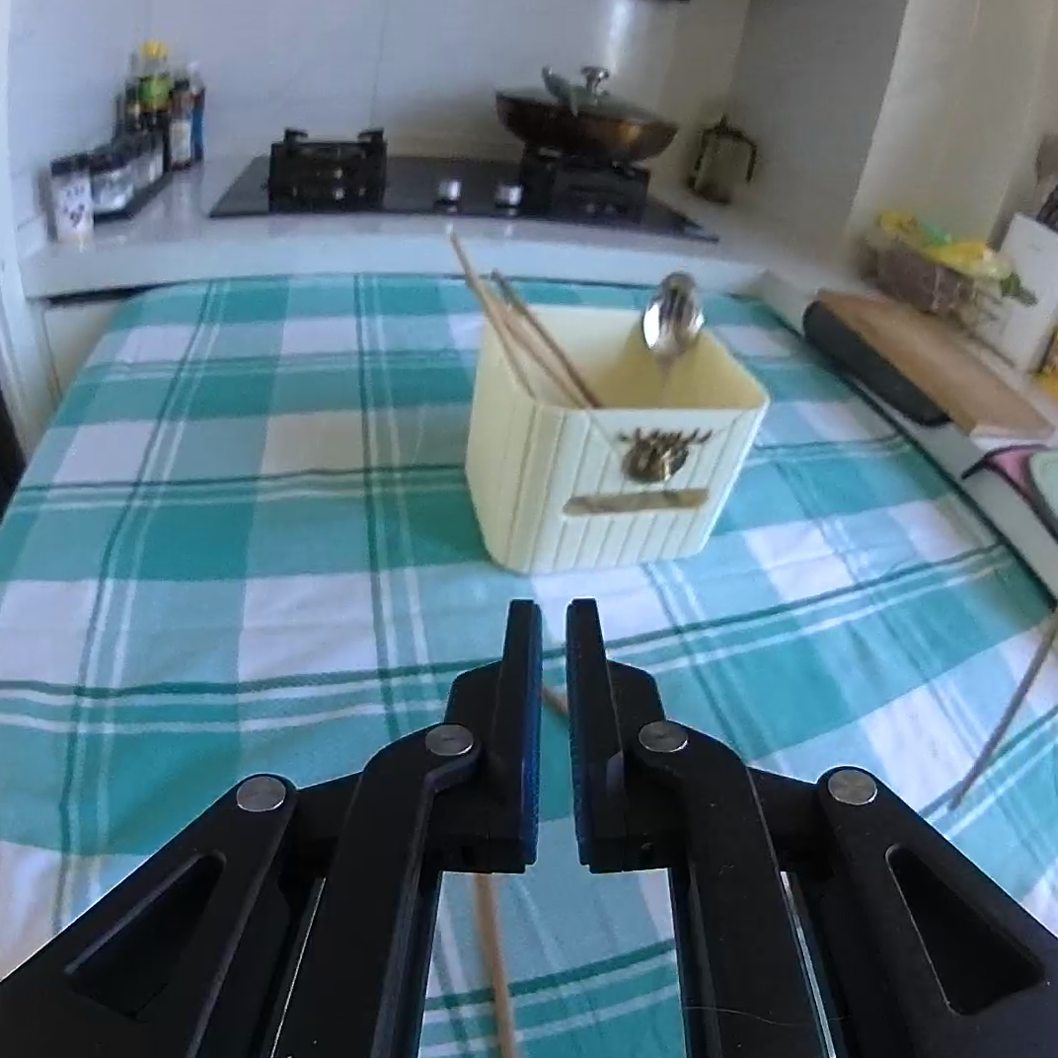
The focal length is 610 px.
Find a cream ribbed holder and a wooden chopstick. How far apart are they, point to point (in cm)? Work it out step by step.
Cream ribbed holder: at (570, 489), depth: about 33.6 cm
Wooden chopstick: at (489, 943), depth: about 19.9 cm
Difference in the image plane: about 19.3 cm
Depth difference = 33.6 - 19.9 = 13.7 cm
Distance = sqrt(difference in the image plane^2 + depth difference^2) = sqrt(19.3^2 + 13.7^2) = 23.7 cm
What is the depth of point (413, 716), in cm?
28.5
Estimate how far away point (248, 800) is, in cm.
6.1
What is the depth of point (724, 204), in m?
1.192
